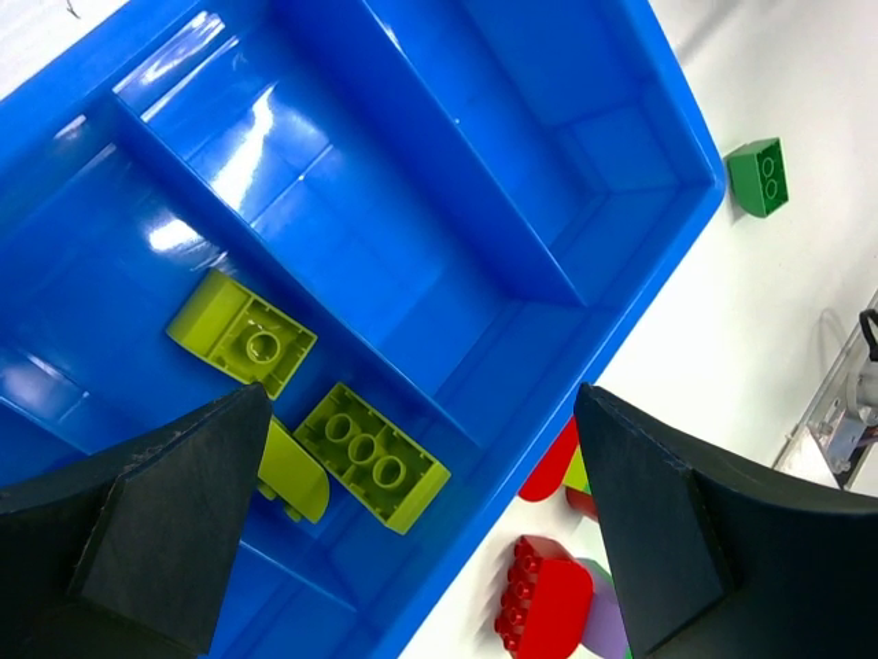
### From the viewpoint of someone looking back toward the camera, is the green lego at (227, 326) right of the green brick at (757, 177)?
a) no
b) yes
b

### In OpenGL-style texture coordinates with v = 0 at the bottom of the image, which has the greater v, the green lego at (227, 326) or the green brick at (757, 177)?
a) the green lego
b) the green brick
b

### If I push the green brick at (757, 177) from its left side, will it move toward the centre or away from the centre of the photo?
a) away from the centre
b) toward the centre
a

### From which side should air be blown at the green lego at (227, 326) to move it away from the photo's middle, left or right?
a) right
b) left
a

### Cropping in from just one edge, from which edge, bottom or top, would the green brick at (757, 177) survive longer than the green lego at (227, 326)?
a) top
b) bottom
b

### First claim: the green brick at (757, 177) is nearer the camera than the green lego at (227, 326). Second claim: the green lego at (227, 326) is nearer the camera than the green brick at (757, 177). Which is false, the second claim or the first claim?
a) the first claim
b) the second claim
a

